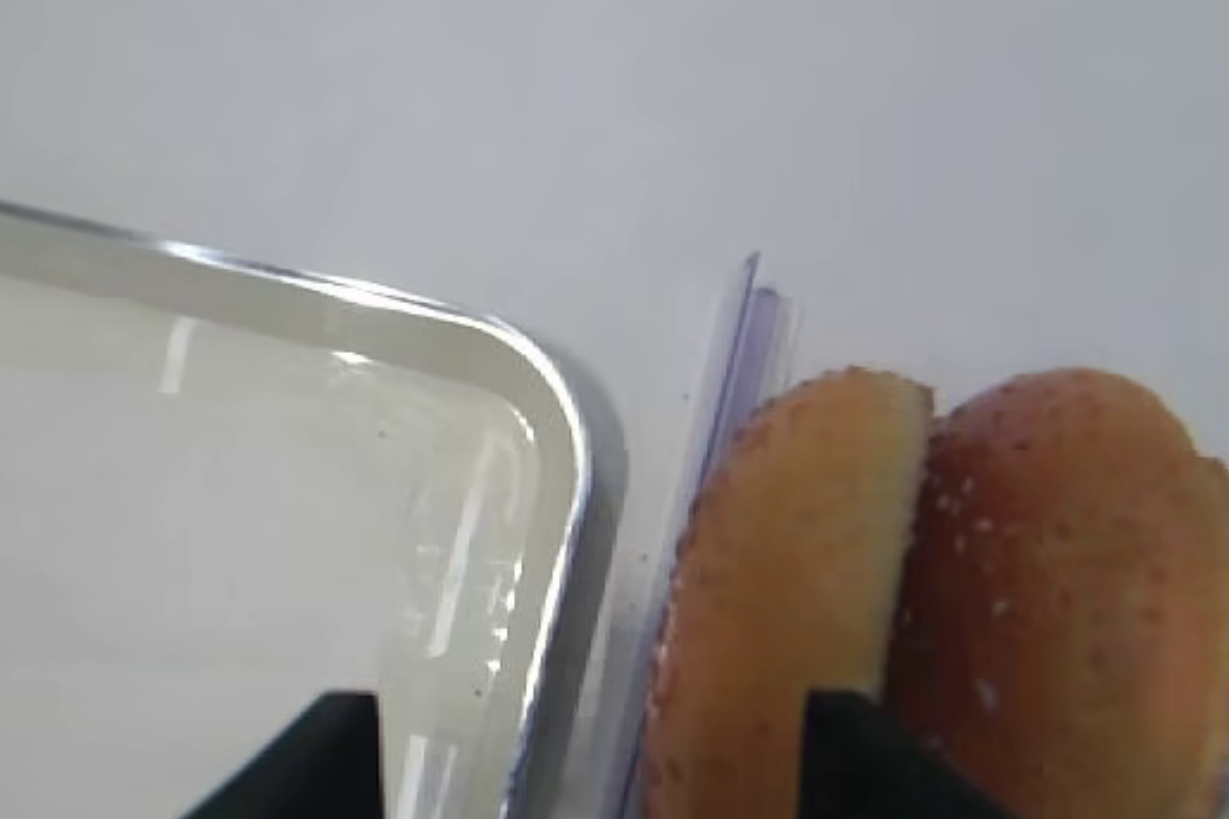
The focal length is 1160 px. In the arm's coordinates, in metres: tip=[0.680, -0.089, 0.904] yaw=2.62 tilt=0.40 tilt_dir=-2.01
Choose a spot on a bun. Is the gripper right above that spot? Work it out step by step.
Bun: pixel (801, 641)
Going straight down, the gripper lands at: (605, 659)
Gap right in the image ≈ 0.024 m
Gap up in the image ≈ 0.012 m
Image right, in the arm's axes = (cos(yaw), sin(yaw)) = (cos(2.62), sin(2.62)) = (-0.867, 0.498)
Image up, in the arm's axes = (-sin(yaw), cos(yaw)) = (-0.498, -0.867)
Move = gap right × image right + gap up × image up = 0.024 × (-0.867, 0.498) + 0.012 × (-0.498, -0.867) = (-0.027, 0.002) m
Target = tip + move = (0.680, -0.089) + (-0.027, 0.002) = (0.653, -0.087) m
Length of the move = √((-0.027)² + 0.002²) = 0.027 m
Lined up (within 0.02 m)? 0.027 ≥ 0.02, so no
